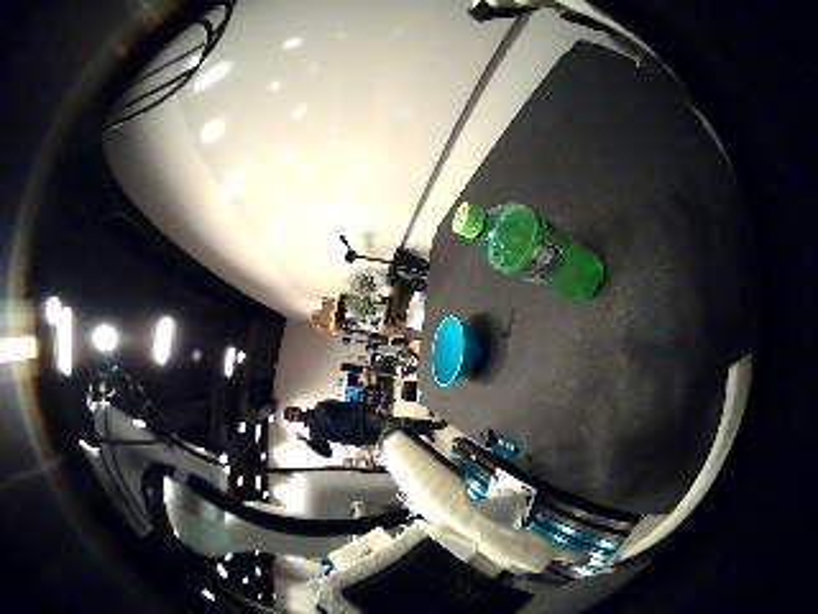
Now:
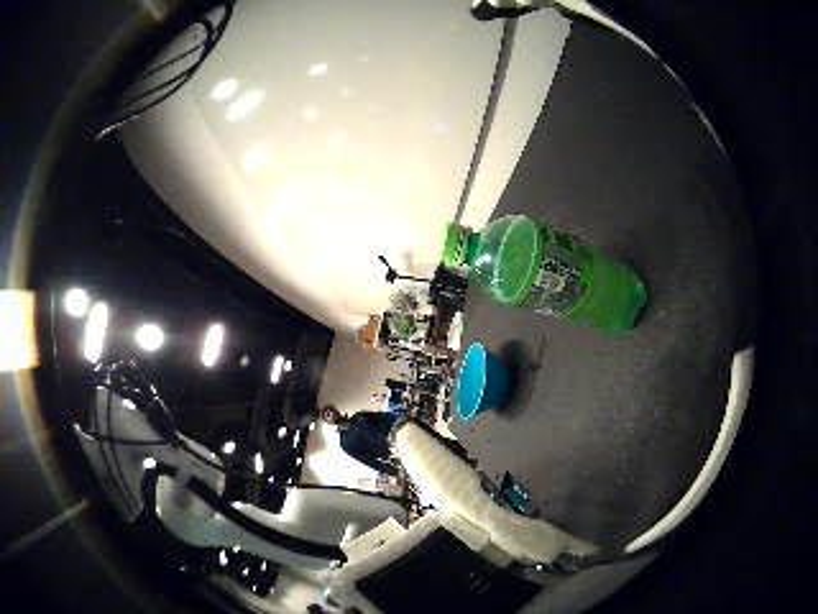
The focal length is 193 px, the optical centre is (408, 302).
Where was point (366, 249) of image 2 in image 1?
[326, 229]
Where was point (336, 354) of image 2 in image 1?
[288, 341]
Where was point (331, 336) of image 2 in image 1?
[282, 322]
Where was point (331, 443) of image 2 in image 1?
[292, 435]
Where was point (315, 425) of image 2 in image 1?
[274, 417]
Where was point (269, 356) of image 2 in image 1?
[220, 348]
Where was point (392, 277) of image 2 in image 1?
[351, 258]
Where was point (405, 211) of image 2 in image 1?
[370, 190]
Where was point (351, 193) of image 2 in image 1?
[316, 168]
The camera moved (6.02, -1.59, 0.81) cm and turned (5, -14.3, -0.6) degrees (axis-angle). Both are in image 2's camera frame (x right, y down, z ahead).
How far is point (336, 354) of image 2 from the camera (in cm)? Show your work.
In image 1: (288, 341)
Lens distortion: too large to triangulate
Estimated depth ≈ 592.9 cm
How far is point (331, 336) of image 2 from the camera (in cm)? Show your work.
In image 1: (282, 322)
Lens distortion: too large to triangulate
Estimated depth ≈ 604.6 cm
